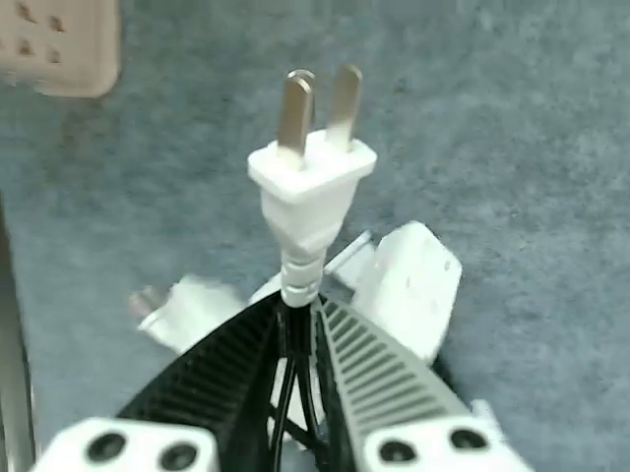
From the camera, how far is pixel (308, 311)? I'd say 126 mm.
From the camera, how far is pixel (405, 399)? I'd say 87 mm.
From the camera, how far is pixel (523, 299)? I'd say 169 mm.
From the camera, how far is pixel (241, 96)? I'd say 201 mm.
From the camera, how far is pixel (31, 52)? I'd say 185 mm.
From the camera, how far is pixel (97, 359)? I'd say 259 mm.
